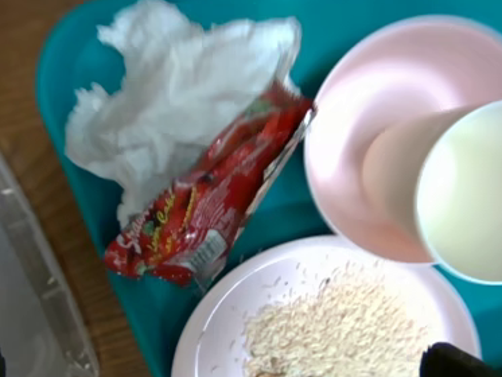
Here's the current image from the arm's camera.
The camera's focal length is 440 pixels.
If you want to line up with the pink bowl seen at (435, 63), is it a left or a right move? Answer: right
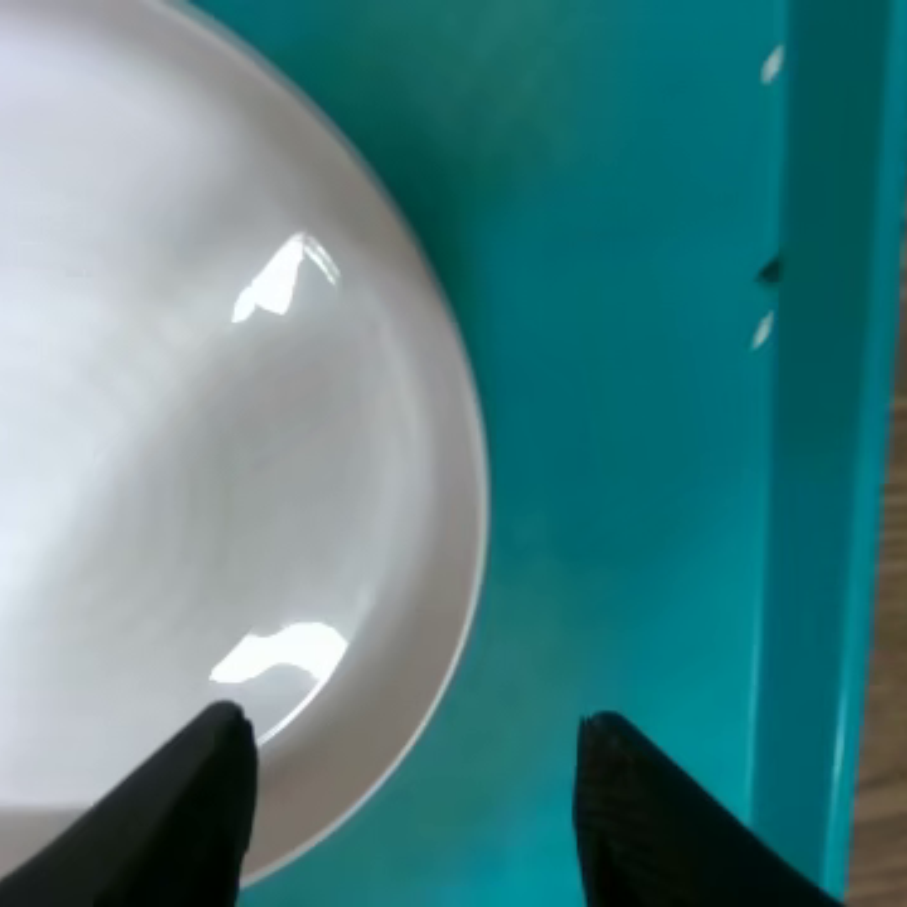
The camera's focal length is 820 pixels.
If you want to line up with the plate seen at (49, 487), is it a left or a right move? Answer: left
